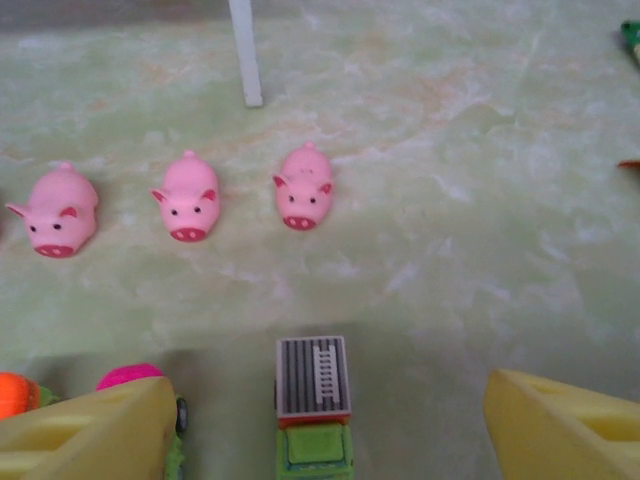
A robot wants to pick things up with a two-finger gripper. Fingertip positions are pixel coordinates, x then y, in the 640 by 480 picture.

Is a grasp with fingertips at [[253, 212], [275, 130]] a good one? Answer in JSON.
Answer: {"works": false, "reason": "slips"}

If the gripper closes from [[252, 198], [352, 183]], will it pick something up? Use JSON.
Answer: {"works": true}

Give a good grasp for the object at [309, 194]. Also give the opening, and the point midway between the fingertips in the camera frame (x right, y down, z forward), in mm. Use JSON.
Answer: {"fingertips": [[258, 192], [349, 193]], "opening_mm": 53, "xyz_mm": [-11, -28, 226]}

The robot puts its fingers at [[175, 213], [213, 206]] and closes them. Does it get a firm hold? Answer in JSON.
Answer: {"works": false, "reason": "too_narrow"}

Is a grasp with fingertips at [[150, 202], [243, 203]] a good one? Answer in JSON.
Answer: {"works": true}

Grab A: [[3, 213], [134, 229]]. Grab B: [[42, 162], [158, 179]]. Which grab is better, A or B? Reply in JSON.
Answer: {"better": "A", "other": "slips"}

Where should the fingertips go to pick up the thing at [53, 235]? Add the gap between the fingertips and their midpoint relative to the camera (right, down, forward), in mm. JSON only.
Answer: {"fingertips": [[12, 241], [121, 198]], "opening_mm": 57, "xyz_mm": [-138, -12, 210]}

